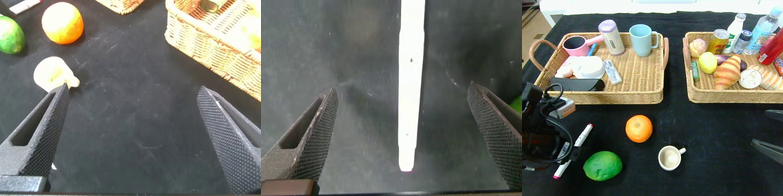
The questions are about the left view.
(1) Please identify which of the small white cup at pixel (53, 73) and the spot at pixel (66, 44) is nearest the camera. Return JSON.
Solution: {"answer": "small white cup at pixel (53, 73)"}
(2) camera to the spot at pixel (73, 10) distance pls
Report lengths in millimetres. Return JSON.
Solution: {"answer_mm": 309}
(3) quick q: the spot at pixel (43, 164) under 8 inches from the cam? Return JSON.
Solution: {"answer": true}
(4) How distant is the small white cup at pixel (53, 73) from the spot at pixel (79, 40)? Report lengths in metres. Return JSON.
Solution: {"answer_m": 0.103}
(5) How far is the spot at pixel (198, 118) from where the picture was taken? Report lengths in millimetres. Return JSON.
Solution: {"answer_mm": 249}
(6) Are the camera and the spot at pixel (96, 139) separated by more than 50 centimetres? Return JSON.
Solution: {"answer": false}
